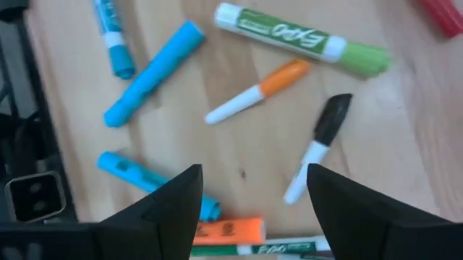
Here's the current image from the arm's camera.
Q1. Suppose a pointer is wrongly resting on the orange-capped marker at <285, 76> instead of the green marker at <365, 58>. To fix it, should it slide left or right in the picture? Return JSON.
A1. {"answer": "right"}

Q2. Tap the green marker at <365, 58> on its side farthest from the orange-capped marker at <285, 76>. Does it scoot right or left as the camera sees it? Return JSON.
A2. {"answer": "left"}

